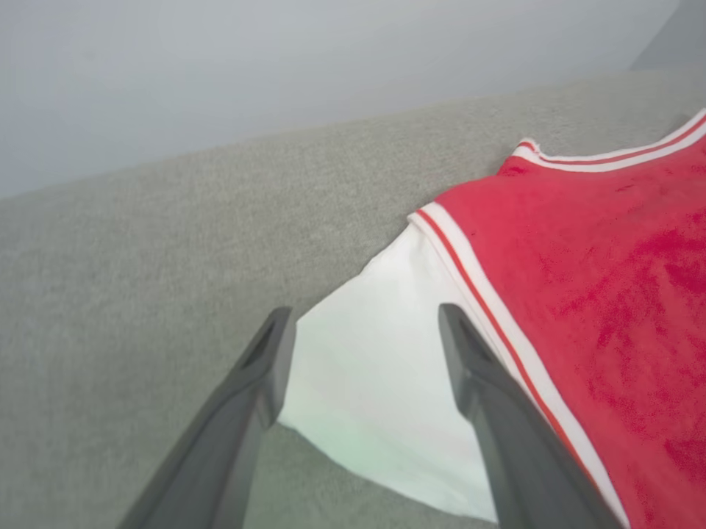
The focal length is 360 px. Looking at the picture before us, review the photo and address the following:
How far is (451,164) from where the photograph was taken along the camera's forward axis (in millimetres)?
240

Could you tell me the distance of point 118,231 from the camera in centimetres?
21.3

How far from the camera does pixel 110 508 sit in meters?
0.15

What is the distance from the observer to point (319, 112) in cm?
41.2

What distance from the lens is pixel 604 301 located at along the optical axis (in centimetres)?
19.7

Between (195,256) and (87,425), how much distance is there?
0.09 m

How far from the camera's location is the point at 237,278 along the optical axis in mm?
199

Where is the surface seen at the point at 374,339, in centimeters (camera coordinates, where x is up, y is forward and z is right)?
(-3.7, 18.2, 1.1)

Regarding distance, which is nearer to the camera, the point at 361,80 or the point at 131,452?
the point at 131,452

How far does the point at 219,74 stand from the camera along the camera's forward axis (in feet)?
1.14

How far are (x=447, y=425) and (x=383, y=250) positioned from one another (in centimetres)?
9.6

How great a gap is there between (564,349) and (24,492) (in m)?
0.26

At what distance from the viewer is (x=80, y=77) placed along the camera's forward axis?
1.059 ft

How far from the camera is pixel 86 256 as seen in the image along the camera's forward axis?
20.5 cm

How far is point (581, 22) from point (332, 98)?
0.940 ft

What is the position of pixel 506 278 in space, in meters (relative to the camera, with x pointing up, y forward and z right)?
(-0.008, 0.200, 0.087)

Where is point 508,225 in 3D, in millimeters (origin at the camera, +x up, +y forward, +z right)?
(25, 219, 97)

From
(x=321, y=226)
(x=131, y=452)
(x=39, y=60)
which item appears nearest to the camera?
(x=131, y=452)

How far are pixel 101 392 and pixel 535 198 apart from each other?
26.8cm

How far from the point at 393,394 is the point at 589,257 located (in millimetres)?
144

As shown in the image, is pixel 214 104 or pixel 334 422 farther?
pixel 214 104

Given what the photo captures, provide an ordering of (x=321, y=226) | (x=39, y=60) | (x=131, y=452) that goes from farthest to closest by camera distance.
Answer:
(x=39, y=60) → (x=321, y=226) → (x=131, y=452)

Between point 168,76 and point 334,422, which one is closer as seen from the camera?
point 334,422
